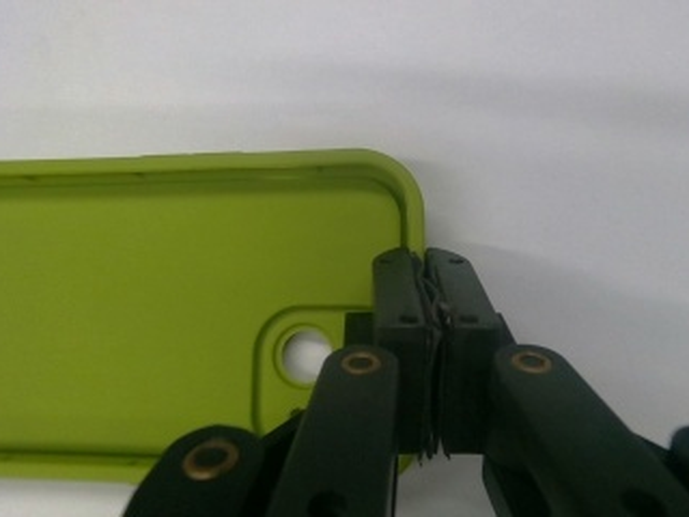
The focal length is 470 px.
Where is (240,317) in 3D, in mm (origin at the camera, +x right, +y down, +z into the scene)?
(-22, 12, 100)

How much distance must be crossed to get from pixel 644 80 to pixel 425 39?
60mm

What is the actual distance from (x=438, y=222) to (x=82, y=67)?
0.125m

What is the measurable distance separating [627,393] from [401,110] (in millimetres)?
90

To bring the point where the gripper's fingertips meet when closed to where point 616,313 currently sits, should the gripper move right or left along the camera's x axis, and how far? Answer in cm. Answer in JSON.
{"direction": "right", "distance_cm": 4.8}

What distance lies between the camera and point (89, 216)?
0.107 meters

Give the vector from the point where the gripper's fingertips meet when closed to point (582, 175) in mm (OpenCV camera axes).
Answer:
(44, -30, 3)

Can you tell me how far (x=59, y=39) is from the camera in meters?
0.160

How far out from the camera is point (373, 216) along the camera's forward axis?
0.325 ft

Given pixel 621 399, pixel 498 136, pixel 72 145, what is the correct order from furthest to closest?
pixel 72 145 > pixel 498 136 > pixel 621 399

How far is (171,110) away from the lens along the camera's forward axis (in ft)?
0.474

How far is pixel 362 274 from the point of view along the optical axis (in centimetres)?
9.8

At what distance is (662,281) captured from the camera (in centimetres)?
10.5

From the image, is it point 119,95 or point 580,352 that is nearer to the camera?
point 580,352

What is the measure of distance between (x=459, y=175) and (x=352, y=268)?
43mm

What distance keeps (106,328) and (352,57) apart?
0.316 ft

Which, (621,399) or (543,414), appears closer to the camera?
(543,414)

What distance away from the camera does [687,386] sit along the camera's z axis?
9.9 cm

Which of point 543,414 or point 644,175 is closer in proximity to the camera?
point 543,414

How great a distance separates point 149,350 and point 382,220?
5.6cm

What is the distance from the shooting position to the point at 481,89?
4.92 inches

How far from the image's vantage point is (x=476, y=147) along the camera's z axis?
0.399 feet

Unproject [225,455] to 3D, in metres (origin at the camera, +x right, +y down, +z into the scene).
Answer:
(-0.014, 0.023, 0.056)

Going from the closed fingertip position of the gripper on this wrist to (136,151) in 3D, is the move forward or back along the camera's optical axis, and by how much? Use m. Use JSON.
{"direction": "forward", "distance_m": 0.032}

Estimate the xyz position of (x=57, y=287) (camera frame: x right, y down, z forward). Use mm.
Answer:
(-62, 6, 105)

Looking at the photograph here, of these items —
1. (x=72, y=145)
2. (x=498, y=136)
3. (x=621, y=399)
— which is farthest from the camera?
(x=72, y=145)

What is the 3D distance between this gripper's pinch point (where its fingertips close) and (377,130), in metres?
0.048
